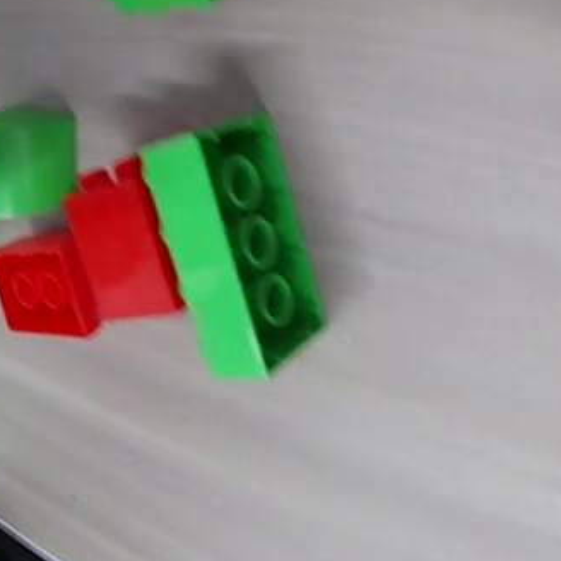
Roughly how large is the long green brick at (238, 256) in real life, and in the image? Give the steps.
Physical span ~ 6.3 cm
Endpoints: (203, 132), (271, 374)
Span in pixels = sqrt((271 - 203)**2 + (374 - 132)**2) = 251 px
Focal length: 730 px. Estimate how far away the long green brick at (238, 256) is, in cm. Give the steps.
Distance from the camera = focal length * physical span / span in pixels = 730 * 6.3 / 251 = 18.3 cm
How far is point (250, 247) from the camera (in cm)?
18.3
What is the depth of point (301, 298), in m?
0.20
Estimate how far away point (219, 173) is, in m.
0.17
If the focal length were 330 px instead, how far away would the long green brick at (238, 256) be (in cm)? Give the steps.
Distance from the camera = focal length * physical span / span in pixels = 330 * 6.3 / 251 = 8.3 cm
